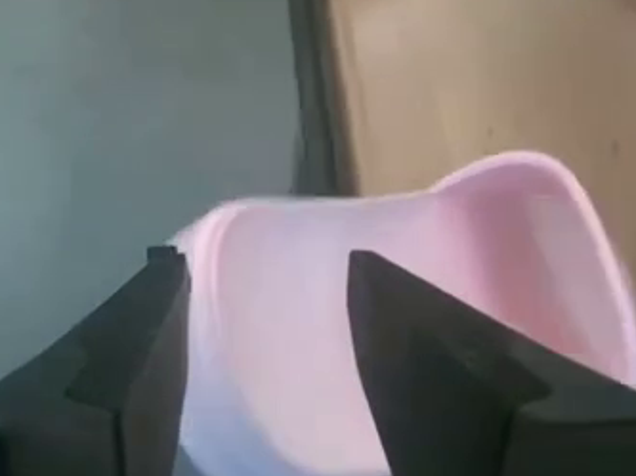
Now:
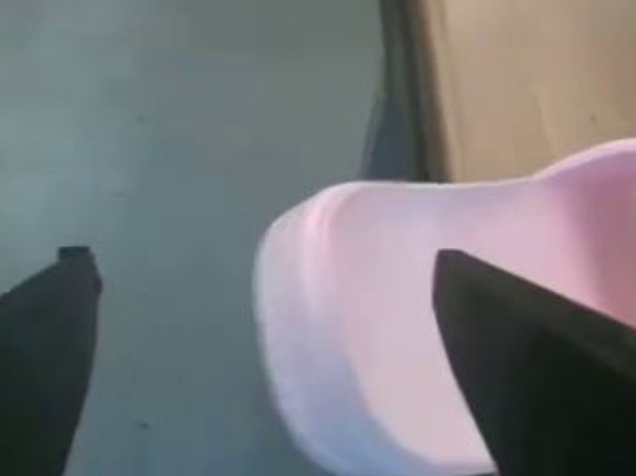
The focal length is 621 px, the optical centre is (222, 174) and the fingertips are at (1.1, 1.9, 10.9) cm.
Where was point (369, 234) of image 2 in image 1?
[261, 252]
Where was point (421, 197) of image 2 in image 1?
[315, 213]
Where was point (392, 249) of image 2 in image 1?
[287, 266]
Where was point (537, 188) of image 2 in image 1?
[430, 200]
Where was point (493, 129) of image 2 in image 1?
[398, 144]
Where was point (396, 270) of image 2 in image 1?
[292, 286]
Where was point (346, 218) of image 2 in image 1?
[235, 238]
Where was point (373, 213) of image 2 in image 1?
[264, 231]
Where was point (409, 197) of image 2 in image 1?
[303, 214]
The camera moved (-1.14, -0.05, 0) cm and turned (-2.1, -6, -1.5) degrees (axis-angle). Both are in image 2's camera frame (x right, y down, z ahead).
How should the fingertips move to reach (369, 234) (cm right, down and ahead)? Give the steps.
Same point in image 1: (261, 252)
Lens distortion: small
With the camera's turn undone = (261, 252) rotated by (2.1, 6, 1.5) degrees = (325, 232)
Parallax in x = 325 - 369 = -44 px
Pixels from centre = 325 - 222 = 103 px
Depth = (focal length * move right - pixels from centre * move ahead) / parallax = (621 * (-1.14) - 103 * 0) / (-44) = (-707.94 - 0) / (-44) = -707.94 / (-44) = 16.1 cm
Right of the camera = (x - centre x) * depth / focal length = (369 - 222) * 16.1 / 621 = 3.8 cm
Down from the camera = (y - centre y) * depth / focal length = (234 - 174) * 16.1 / 621 = 1.6 cm
From the fingertips = (right, down, depth) - fingertips = (3.8, 1.6, 16.1) - (1.1, 1.9, 10.9) = (2.7, -0.3, 5.2) cm
Between the fingers? no
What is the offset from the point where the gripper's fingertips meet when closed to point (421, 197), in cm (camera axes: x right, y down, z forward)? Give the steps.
Same point in image 1: (315, 213)
Lens distortion: small
With the camera's turn undone = (315, 213) rotated by (2.1, 6, 1.5) degrees = (382, 194)
Parallax in x = 382 - 421 = -39 px
Pixels from centre = 382 - 222 = 160 px
Depth = (focal length * move right - pixels from centre * move ahead) / parallax = (621 * (-1.14) - 160 * 0) / (-39) = (-707.94 - 0) / (-39) = -707.94 / (-39) = 18.2 cm
Right of the camera = (x - centre x) * depth / focal length = (421 - 222) * 18.2 / 621 = 5.8 cm
Down from the camera = (y - centre y) * depth / focal length = (197 - 174) * 18.2 / 621 = 0.7 cm
From the fingertips = (right, down, depth) - fingertips = (5.8, 0.7, 18.2) - (1.1, 1.9, 10.9) = (4.7, -1.2, 7.3) cm
Between the fingers? no
